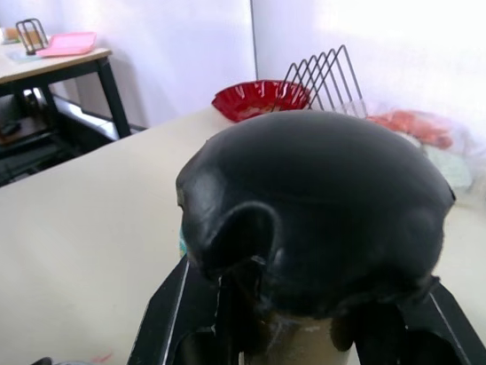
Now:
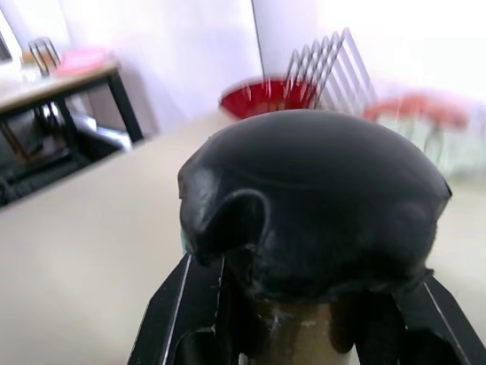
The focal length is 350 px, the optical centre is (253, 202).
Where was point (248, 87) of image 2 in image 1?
[241, 85]
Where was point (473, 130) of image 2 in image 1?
[455, 149]
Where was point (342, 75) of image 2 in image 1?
[335, 86]
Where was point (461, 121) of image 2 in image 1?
[445, 139]
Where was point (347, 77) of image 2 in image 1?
[339, 89]
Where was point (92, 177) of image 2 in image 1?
[80, 166]
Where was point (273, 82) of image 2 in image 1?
[267, 83]
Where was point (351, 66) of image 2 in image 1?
[344, 79]
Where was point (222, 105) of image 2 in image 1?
[215, 102]
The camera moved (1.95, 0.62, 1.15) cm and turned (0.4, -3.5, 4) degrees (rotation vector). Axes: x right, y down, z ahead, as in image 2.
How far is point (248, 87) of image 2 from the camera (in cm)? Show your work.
In image 1: (241, 85)
Lens distortion: small
Corrected for the turn = (241, 85) rotated by (-0.4, 3.5, -4) degrees = (254, 88)
Shift in x = 254 - 248 = 6 px, too small to triangulate
Estimated depth ≈ 83.3 cm
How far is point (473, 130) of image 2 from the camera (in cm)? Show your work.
In image 1: (455, 149)
Lens distortion: small
Corrected for the turn = (455, 149) rotated by (-0.4, 3.5, -4) degrees = (480, 134)
Shift in x = 480 - 473 = 7 px, too small to triangulate
Estimated depth ≈ 54.1 cm
